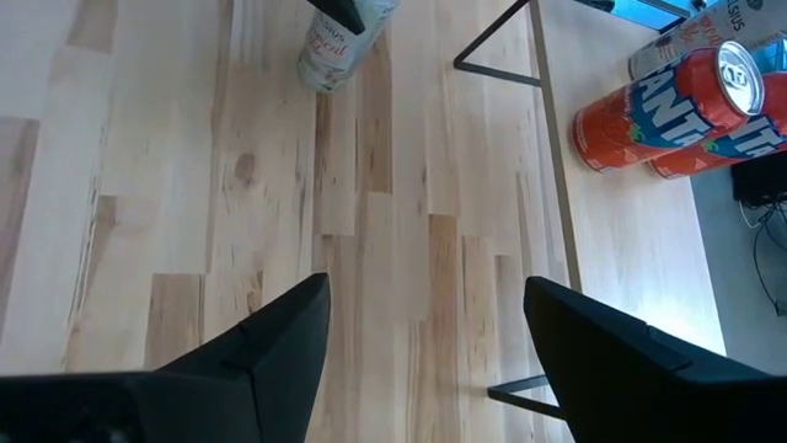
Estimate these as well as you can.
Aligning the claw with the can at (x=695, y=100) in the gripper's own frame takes 7.4 inches to the right and 1.5 inches up.
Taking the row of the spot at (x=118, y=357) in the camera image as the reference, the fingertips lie above it.
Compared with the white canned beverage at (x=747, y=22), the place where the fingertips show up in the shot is lower.
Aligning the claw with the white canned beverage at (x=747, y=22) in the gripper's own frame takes 11.1 inches to the right and 3.8 inches up.
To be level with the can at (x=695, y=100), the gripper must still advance 7.2 inches.
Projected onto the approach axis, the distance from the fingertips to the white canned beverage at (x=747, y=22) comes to 10.9 inches.
